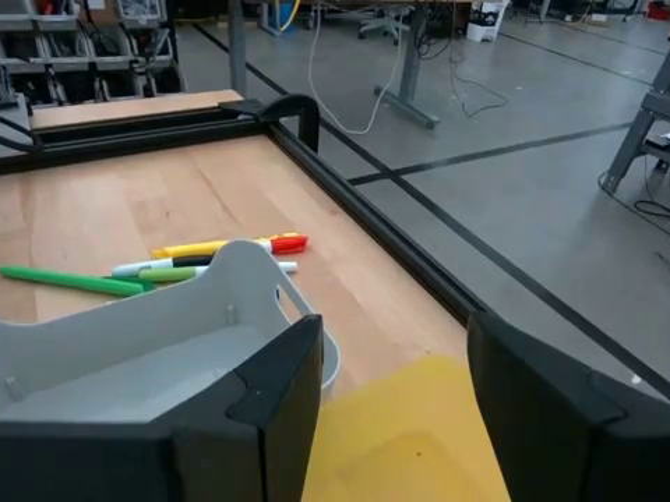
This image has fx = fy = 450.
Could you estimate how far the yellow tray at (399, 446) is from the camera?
29.1 centimeters, roughly.

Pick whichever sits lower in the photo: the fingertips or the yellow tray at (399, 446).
In the photo, the yellow tray at (399, 446) appears lower than the fingertips.

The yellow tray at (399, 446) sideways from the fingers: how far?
2.2 centimeters right.

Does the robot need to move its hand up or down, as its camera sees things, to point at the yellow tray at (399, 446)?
Down.

